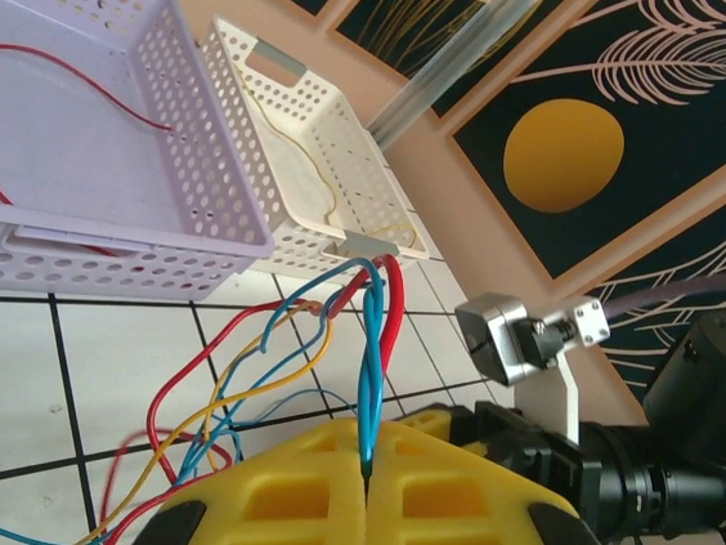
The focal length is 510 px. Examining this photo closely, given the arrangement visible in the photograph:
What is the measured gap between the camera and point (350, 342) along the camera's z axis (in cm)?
50.4

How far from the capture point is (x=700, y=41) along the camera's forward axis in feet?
2.223

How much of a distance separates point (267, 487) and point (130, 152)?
1.397 ft

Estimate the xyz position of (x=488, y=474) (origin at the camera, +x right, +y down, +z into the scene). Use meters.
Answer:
(0.017, 0.028, 0.071)

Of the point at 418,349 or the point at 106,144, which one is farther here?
the point at 418,349

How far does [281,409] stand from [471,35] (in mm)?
726

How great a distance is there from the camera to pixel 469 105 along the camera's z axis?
0.876 m

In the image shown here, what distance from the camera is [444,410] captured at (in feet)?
0.966

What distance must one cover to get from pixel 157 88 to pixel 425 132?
1.816ft

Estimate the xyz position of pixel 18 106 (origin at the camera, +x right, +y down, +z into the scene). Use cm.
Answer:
(-26.0, -12.5, 37.4)

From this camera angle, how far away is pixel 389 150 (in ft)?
3.184

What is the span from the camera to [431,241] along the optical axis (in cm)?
82.7

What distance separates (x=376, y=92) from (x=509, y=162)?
26.4 cm

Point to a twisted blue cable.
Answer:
[372,362]

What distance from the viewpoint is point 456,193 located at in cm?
88.0

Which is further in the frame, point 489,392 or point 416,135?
point 416,135

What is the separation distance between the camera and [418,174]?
3.042 ft

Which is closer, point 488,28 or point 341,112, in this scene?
point 341,112

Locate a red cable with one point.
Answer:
[391, 317]
